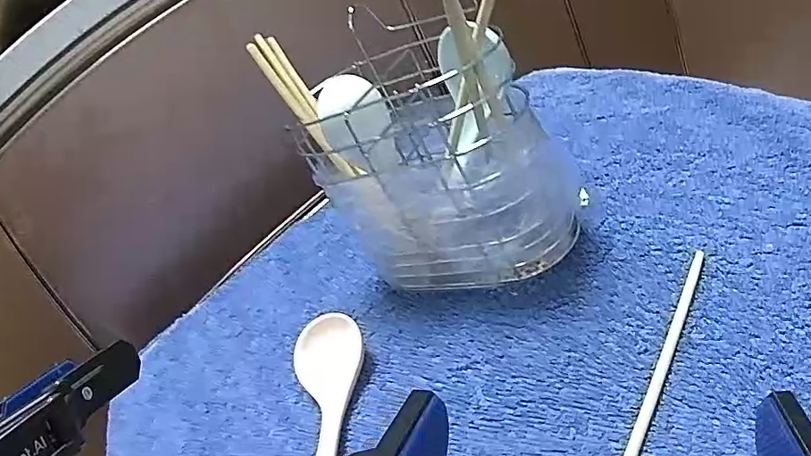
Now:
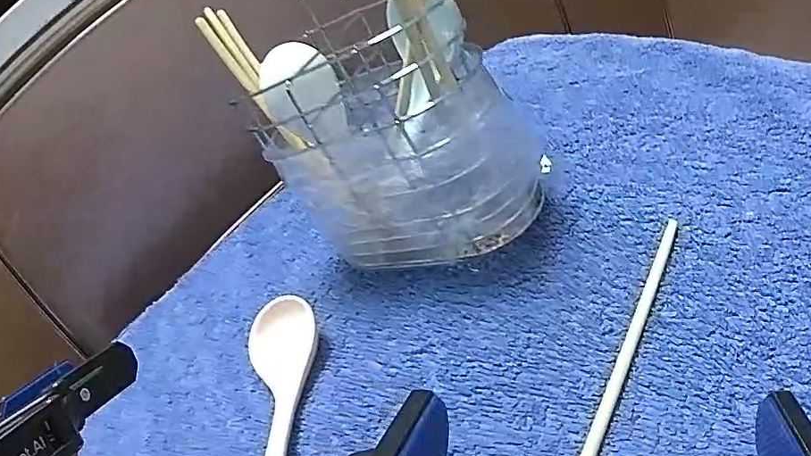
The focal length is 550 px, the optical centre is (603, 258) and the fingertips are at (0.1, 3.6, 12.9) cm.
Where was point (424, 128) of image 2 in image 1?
[476, 163]
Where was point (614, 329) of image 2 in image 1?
[648, 349]
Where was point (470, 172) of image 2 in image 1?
[516, 204]
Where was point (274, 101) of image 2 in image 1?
[330, 130]
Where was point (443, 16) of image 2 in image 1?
[496, 60]
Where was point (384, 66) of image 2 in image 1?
[431, 100]
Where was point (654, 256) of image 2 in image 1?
[683, 284]
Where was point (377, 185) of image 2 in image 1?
[428, 213]
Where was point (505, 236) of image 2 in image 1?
[545, 263]
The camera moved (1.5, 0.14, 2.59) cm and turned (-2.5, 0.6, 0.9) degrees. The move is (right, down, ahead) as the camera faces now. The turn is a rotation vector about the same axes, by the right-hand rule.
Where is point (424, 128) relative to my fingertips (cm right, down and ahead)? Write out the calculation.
Match in image 1: (476, 163)
Lens distortion: too large to triangulate
Depth by eye ≈ 23.5 cm
Right of the camera ≈ -8.1 cm
Down from the camera ≈ -5.9 cm
Offset = (right, down, depth) − fingertips = (-8.1, -5.9, 23.5) − (0.1, 3.6, 12.9) = (-8.2, -9.5, 10.6) cm
Between the fingers? no
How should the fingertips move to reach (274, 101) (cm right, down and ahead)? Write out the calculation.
Match in image 1: (330, 130)
Lens distortion: too large to triangulate
Depth by eye ≈ 22.7 cm
Right of the camera ≈ -16.1 cm
Down from the camera ≈ -7.7 cm
Offset = (right, down, depth) − fingertips = (-16.1, -7.7, 22.7) − (0.1, 3.6, 12.9) = (-16.2, -11.3, 9.8) cm
Between the fingers? no
